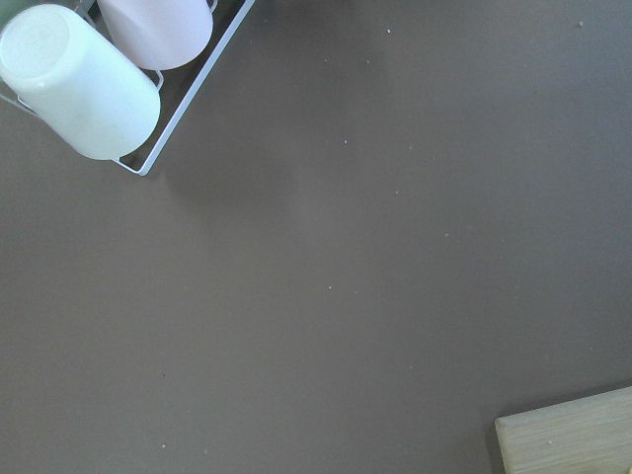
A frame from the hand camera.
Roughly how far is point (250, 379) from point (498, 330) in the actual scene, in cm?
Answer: 22.8 cm or so.
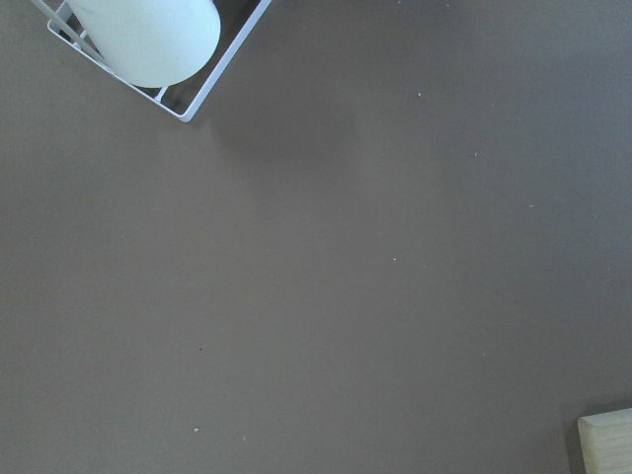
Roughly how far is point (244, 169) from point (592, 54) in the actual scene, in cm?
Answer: 29.5 cm or so.
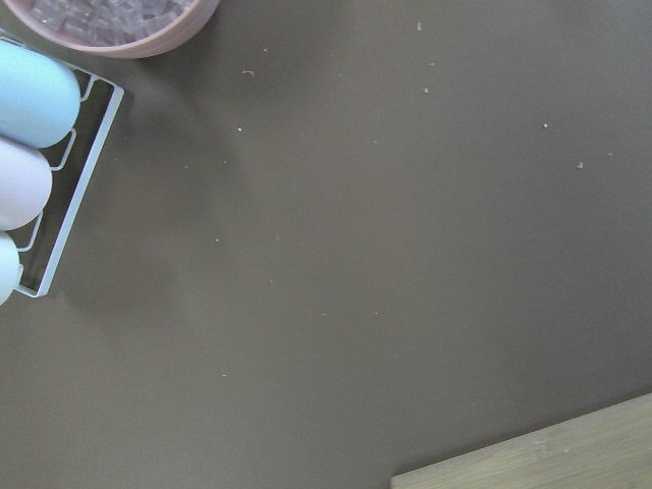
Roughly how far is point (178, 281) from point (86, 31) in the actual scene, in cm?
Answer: 23.7 cm or so.
